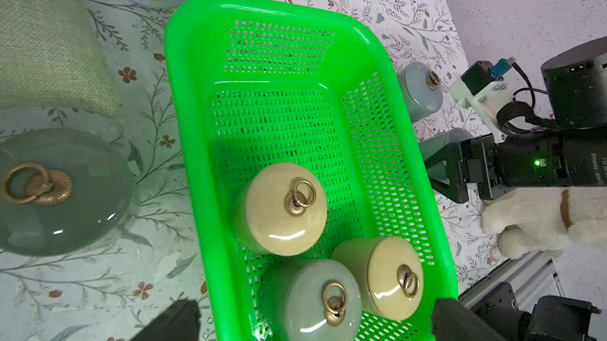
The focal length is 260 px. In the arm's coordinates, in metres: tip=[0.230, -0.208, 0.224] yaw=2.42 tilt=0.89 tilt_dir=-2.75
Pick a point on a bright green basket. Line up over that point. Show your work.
Bright green basket: pixel (284, 82)
Going straight down, the gripper lands at: (225, 273)
Gap right in the image: about 0.053 m
Gap up in the image: about 0.233 m
Image right, in the arm's axes = (cos(yaw), sin(yaw)) = (cos(2.42), sin(2.42)) = (-0.751, 0.661)
Image up, in the arm's axes = (-sin(yaw), cos(yaw)) = (-0.661, -0.751)
Move = gap right * image right + gap up * image up = 0.053 * (-0.751, 0.661) + 0.233 * (-0.661, -0.751) = (-0.194, -0.140) m
Target = tip + move = (0.230, -0.208) + (-0.194, -0.140) = (0.036, -0.348) m
Distance to move = sqrt((-0.194)^2 + (-0.140)^2) = 0.239 m
Lined up to begin with (within 0.02 m)? 0.239 >= 0.02, so no
